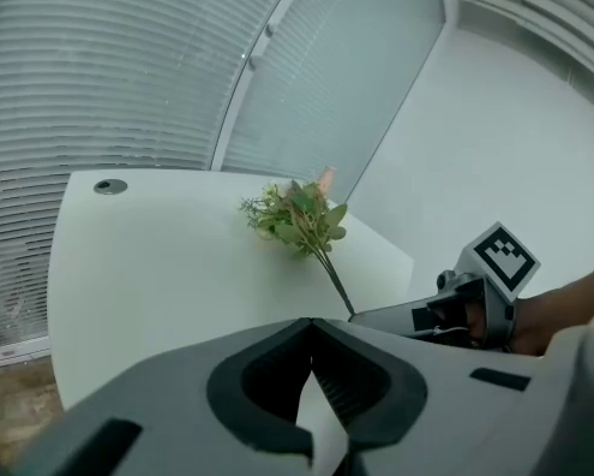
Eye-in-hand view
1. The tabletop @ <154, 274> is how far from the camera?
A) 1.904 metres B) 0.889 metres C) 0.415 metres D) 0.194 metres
D
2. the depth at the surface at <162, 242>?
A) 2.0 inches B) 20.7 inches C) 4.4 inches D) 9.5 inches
D
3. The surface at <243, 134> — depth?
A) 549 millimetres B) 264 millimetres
A
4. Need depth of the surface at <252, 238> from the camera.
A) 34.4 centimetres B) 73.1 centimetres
A
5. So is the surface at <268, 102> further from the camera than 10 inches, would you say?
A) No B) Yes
B
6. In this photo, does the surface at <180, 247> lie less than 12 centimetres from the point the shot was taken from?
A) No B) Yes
A
